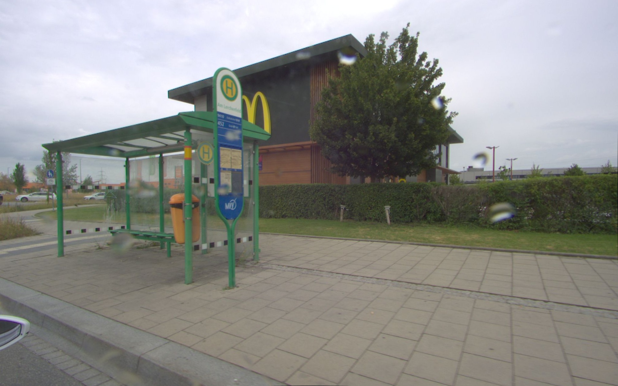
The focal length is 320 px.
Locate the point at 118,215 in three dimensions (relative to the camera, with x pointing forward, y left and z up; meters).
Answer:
(18.04, 10.87, -0.89)

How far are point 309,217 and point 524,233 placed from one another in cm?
718

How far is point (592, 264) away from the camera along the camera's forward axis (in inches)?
201

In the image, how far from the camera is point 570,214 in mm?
8446

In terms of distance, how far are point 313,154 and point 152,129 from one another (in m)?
15.1

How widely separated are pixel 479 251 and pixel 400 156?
4.88 metres

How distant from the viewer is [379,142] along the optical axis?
1036cm

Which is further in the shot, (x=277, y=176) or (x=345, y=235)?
(x=277, y=176)

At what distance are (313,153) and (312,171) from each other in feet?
3.58

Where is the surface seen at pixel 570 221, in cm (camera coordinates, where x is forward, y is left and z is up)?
(847, -701, -58)

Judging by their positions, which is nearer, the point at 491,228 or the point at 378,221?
the point at 491,228

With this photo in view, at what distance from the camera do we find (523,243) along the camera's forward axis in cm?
674

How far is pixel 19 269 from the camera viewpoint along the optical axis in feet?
19.5

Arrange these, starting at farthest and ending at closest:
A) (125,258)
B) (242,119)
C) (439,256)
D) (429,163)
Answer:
(429,163) > (125,258) > (439,256) > (242,119)

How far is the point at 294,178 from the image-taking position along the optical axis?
20676 millimetres

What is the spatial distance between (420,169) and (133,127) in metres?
9.61

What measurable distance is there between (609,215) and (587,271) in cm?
474

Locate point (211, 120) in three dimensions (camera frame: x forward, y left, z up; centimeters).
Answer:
(486, 151, 116)

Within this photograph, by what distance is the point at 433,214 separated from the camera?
10463 millimetres

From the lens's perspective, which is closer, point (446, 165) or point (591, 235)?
point (591, 235)

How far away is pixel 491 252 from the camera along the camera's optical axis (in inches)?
244

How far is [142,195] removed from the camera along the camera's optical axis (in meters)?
19.7

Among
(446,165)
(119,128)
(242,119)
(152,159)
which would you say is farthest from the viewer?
(446,165)
